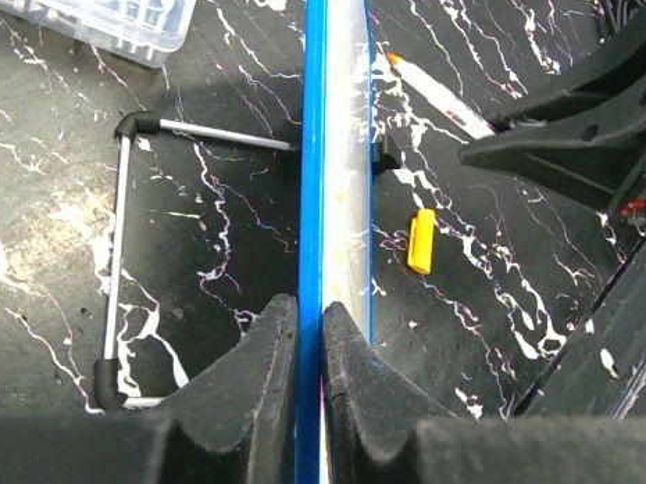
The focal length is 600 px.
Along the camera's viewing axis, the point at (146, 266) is 31.7cm out.
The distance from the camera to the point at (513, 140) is 29.3cm.
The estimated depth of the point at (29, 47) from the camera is 31.0cm.
